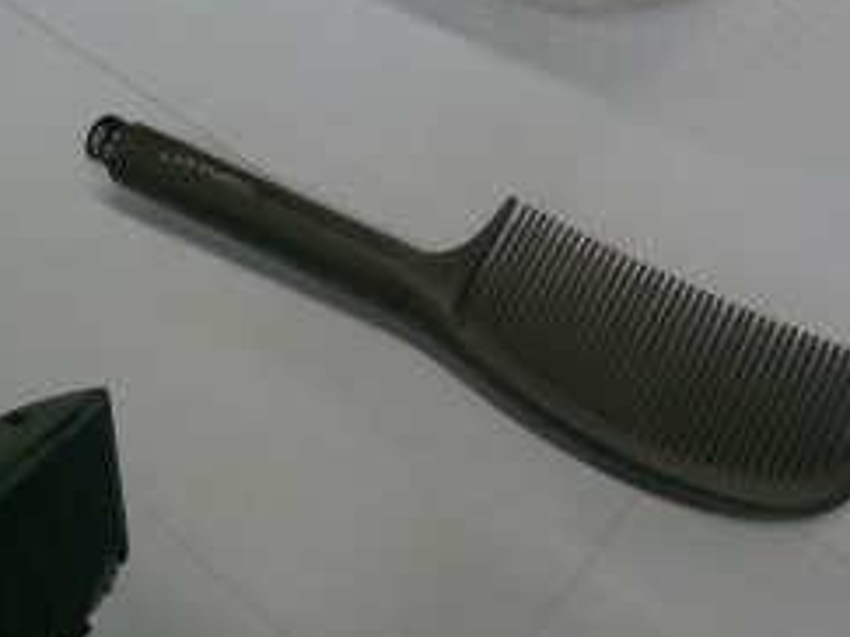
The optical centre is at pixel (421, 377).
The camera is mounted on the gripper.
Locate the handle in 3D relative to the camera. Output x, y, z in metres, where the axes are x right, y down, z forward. (-0.017, -0.031, 0.195)
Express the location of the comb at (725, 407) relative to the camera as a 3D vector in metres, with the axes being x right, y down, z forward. (0.072, 0.007, 0.181)
